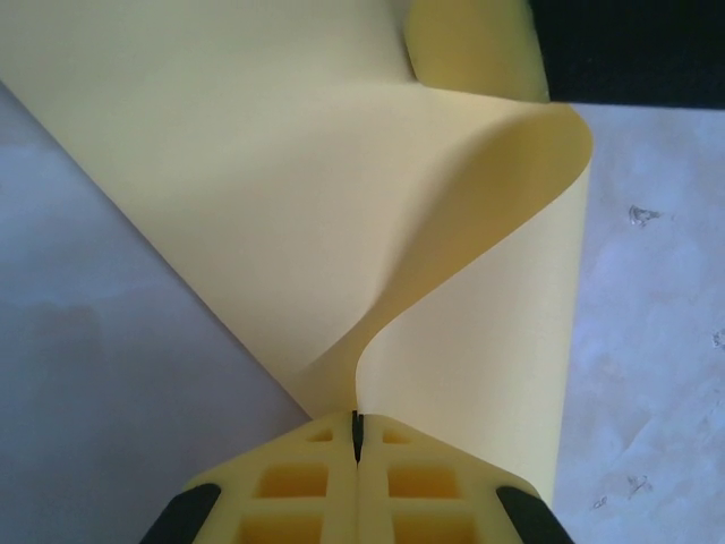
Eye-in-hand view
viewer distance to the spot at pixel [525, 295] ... 11 centimetres
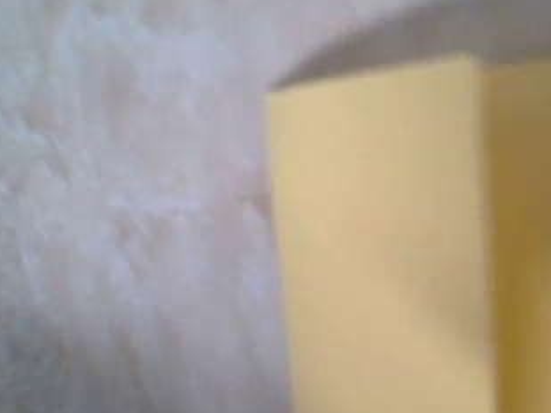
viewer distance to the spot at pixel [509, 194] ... 13 centimetres
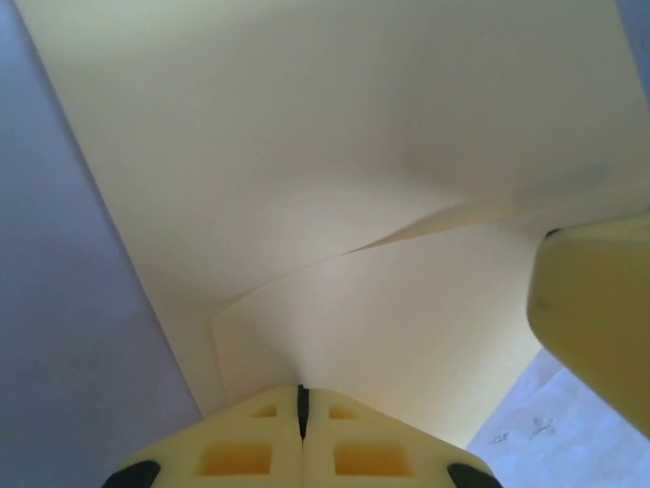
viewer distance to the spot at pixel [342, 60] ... 8 centimetres
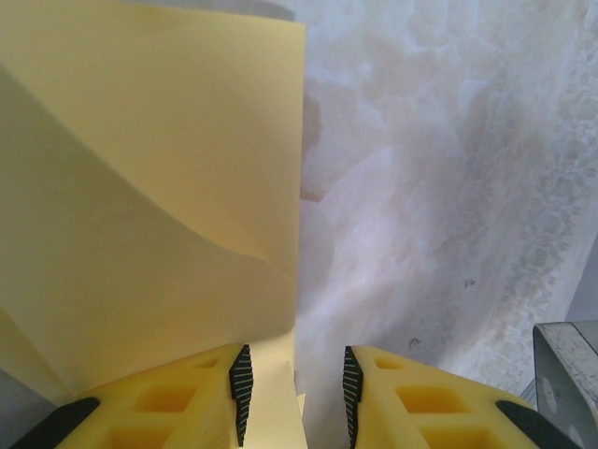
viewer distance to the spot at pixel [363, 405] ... 8 centimetres
